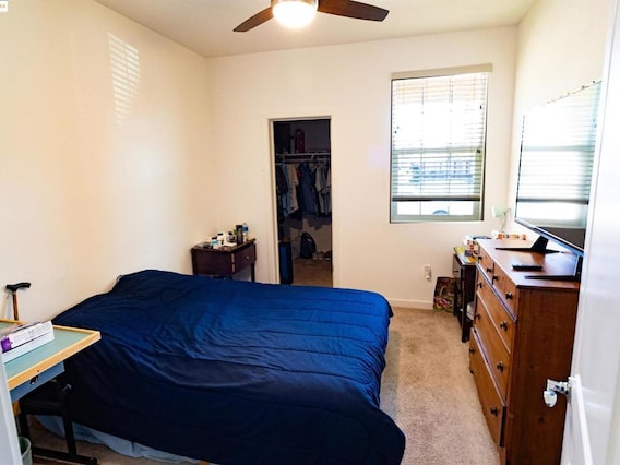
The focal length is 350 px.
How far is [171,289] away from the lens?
2739 mm

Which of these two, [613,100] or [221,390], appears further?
[221,390]

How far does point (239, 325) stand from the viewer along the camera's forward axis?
2193 millimetres

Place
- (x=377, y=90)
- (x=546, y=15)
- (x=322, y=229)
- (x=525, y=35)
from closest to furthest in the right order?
(x=546, y=15)
(x=525, y=35)
(x=377, y=90)
(x=322, y=229)

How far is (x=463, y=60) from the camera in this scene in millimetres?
3217

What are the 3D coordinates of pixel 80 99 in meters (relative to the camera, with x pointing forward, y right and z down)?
(2.48, -1.59, -0.92)

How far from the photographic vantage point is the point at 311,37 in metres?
3.32

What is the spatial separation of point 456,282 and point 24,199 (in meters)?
3.40

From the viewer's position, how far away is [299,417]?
59.9 inches

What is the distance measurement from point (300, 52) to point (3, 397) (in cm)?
379

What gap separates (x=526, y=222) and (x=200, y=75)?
11.3 feet

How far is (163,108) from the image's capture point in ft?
10.8

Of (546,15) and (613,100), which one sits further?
(546,15)

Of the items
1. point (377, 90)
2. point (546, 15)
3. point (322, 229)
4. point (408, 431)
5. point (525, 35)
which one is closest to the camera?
point (408, 431)

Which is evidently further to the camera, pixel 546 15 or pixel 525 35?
pixel 525 35

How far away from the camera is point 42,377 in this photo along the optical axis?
1.56 metres

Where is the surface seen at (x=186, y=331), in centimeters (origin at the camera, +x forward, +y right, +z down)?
(213, -74, 59)

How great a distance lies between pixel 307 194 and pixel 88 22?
316 cm

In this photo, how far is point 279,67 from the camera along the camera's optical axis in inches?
146

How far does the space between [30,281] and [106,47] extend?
5.77 feet

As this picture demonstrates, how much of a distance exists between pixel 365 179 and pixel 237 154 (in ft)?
4.90

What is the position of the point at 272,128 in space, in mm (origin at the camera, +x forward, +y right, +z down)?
(3920, -417, -1165)

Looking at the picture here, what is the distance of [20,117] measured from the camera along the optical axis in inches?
82.4
